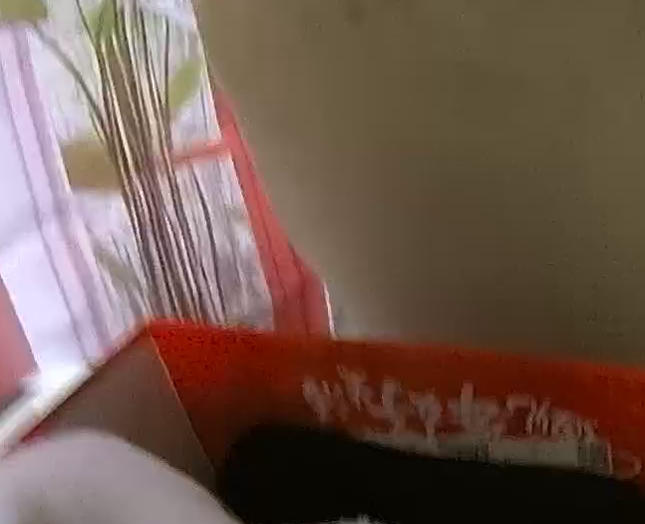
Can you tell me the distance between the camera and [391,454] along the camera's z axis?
319 mm

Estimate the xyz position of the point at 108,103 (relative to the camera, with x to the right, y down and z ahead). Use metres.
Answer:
(-0.201, -0.150, 0.663)

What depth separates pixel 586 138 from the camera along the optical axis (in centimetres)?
24.3

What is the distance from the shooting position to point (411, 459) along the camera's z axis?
1.030 feet

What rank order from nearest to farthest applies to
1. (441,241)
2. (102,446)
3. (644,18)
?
(644,18) < (102,446) < (441,241)

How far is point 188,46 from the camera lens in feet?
2.39

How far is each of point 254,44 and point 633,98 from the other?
15.5 cm

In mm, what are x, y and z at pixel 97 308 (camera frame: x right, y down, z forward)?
(-215, 39, 684)

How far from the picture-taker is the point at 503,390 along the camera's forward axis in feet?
0.93

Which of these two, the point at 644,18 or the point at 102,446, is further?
the point at 102,446

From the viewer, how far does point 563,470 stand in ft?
0.92

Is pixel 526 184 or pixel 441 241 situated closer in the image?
pixel 526 184

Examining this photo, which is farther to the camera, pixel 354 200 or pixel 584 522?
pixel 354 200

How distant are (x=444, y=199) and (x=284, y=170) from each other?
0.09 meters

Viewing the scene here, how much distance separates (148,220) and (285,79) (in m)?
0.44

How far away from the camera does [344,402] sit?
32.8 cm

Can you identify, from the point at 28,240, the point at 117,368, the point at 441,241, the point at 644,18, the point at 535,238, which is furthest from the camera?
the point at 28,240

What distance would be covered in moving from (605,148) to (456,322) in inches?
5.24

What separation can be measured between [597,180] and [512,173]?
3.3 centimetres

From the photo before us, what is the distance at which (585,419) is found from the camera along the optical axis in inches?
10.62

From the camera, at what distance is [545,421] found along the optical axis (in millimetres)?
279

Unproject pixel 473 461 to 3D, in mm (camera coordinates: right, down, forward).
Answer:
(63, 84, 301)

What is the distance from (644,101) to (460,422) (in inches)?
5.99
